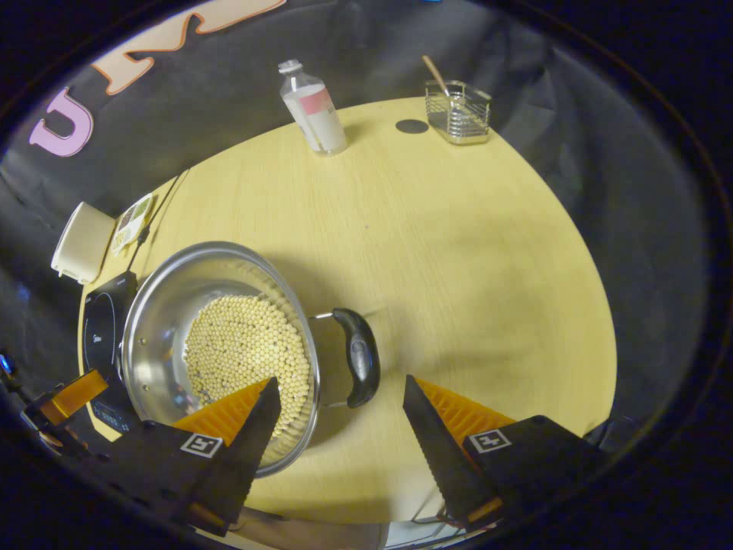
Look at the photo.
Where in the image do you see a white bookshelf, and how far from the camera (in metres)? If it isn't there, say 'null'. null
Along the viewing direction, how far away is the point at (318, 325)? The camera is 0.242 m from the point at (318, 325).
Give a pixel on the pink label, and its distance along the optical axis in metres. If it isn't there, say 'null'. (312, 107), 0.247 m
